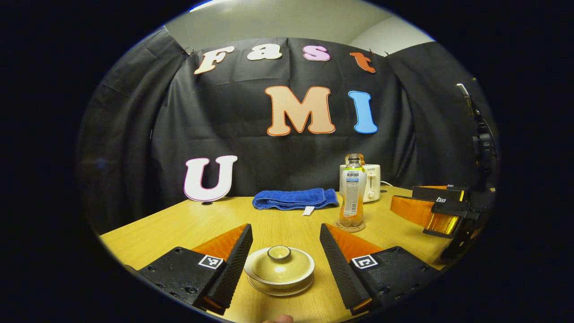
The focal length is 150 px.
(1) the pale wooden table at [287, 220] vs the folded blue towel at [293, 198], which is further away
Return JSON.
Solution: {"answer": "folded blue towel"}
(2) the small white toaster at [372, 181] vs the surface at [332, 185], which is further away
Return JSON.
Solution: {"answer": "surface at [332, 185]"}
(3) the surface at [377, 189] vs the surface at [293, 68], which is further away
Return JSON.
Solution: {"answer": "surface at [293, 68]"}
